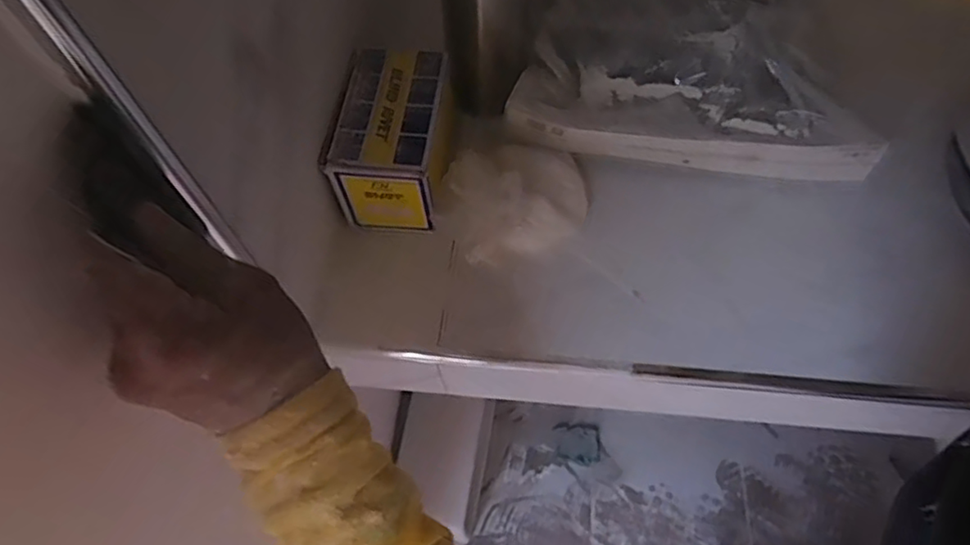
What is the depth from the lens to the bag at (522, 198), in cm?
53.9
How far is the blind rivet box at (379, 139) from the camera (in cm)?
54.9
